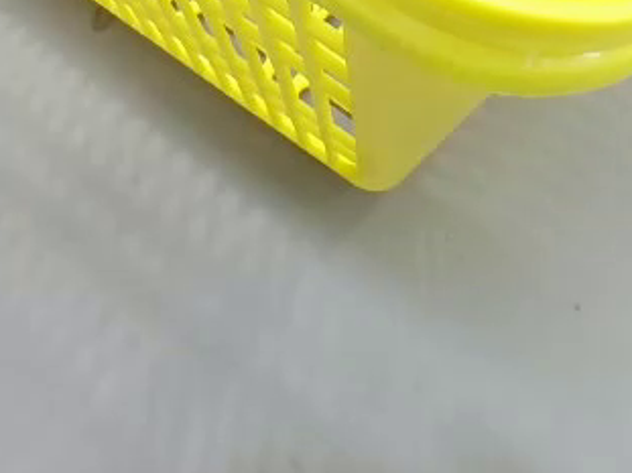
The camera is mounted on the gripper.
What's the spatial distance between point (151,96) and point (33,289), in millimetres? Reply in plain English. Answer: distance from point (151,96) to point (33,289) is roughly 85 mm
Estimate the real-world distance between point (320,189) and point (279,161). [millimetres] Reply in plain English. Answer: As the crow flies, point (320,189) to point (279,161) is 19 mm.
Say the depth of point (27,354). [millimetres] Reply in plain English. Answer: Along the camera's viewing axis, point (27,354) is 253 mm out.
